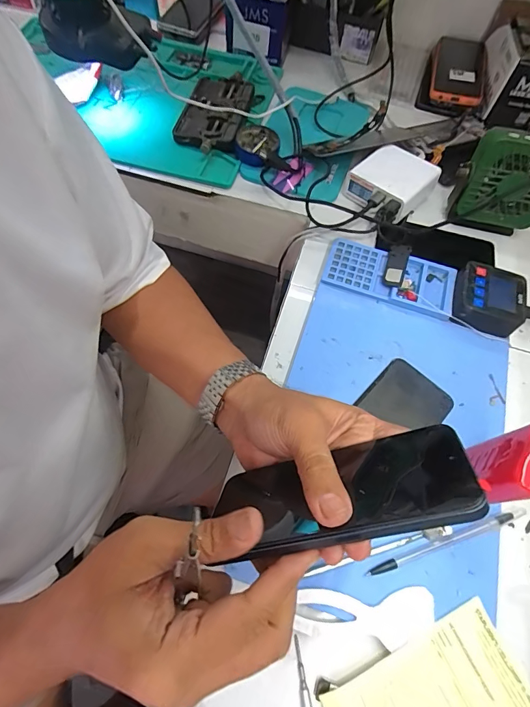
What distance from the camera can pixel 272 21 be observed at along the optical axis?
1.864 ft

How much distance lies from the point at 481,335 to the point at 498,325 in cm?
2.0

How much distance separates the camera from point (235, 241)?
57.0 cm

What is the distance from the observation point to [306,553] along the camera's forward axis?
0.678 feet

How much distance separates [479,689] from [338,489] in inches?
8.93

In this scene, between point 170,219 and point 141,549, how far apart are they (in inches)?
19.09

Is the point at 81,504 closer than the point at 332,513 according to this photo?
No

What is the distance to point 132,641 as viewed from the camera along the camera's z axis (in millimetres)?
176

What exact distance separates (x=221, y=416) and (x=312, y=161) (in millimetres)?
378

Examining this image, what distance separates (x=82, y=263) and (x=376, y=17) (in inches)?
25.36

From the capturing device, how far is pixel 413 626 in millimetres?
300

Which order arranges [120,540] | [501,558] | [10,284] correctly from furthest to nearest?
[501,558] > [10,284] > [120,540]

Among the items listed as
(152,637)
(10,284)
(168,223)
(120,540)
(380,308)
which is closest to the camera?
(152,637)

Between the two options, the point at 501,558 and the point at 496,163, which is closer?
the point at 501,558

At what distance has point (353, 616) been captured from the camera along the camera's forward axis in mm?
301

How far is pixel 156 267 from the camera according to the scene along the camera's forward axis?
1.258 feet

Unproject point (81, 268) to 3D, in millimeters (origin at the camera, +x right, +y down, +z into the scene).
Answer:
(-129, -60, 268)

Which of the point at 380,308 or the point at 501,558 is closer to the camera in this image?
the point at 501,558

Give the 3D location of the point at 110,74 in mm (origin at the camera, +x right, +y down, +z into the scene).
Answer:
(-235, -424, 579)

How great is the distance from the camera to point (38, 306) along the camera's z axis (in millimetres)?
245

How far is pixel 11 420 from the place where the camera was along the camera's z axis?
0.878 feet

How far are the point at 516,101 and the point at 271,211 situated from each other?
41.5cm

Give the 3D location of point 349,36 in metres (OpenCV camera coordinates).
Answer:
(0.138, -0.517, 0.620)
